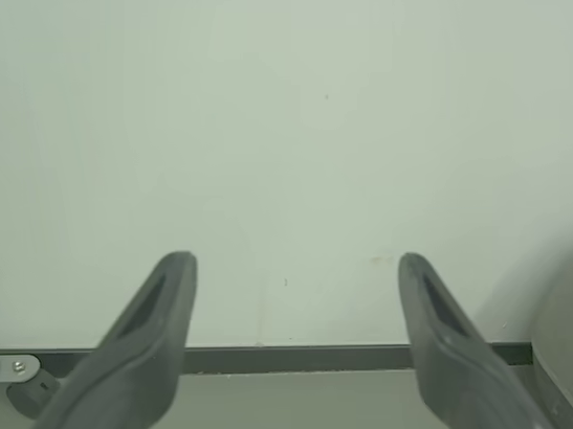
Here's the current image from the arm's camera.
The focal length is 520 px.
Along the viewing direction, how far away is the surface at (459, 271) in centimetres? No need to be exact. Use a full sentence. The surface at (459, 271) sits 71 cm from the camera.
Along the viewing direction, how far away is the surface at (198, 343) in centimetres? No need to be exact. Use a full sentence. The surface at (198, 343) sits 71 cm from the camera.
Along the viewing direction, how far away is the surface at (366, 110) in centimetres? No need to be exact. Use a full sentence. The surface at (366, 110) sits 56 cm from the camera.
